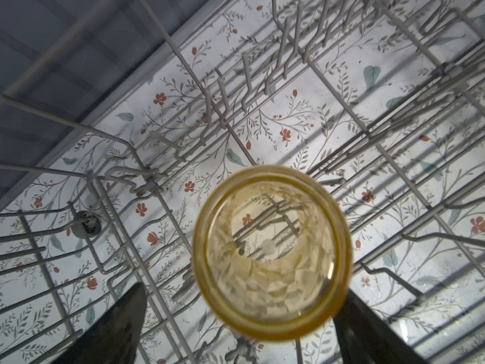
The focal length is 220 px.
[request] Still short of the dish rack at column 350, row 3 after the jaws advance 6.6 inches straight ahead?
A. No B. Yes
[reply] B
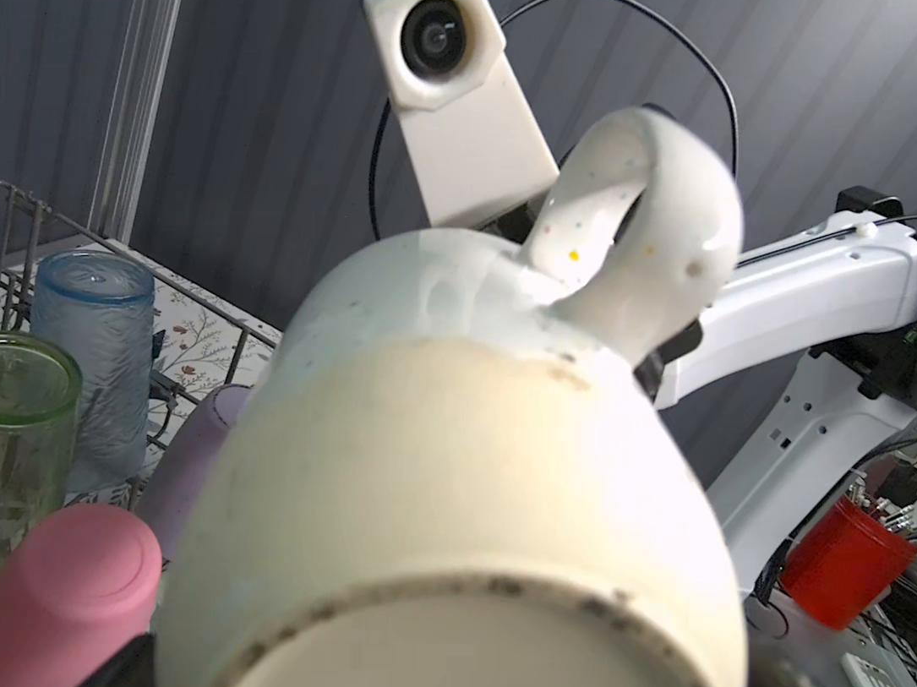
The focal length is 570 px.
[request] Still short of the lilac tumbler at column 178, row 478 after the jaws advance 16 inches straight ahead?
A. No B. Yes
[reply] A
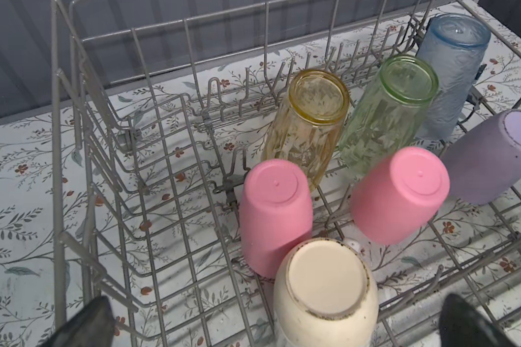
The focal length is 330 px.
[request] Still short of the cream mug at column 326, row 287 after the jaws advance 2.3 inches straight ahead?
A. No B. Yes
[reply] B
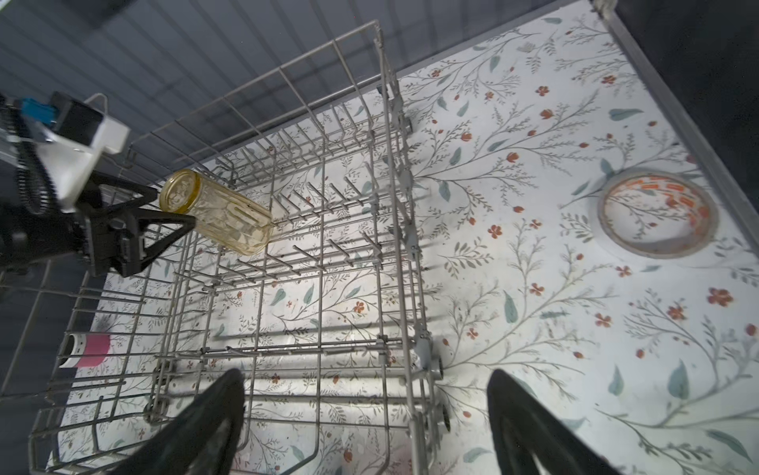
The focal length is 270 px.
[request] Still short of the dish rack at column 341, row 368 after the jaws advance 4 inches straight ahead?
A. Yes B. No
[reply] A
